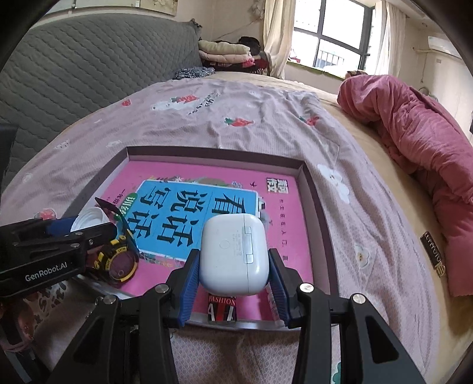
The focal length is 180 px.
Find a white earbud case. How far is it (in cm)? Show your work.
Position in the image: (233, 254)
Endpoints: (200, 254), (268, 254)
Span in the image = 268 - 200 = 68 px
Physical span ≈ 4.1 cm
Distance from the camera = focal length · physical span / span in the image = 180 · 4.1 / 68 = 10.9 cm
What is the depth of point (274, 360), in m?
0.112
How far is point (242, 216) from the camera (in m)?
0.125
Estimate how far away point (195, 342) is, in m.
0.119
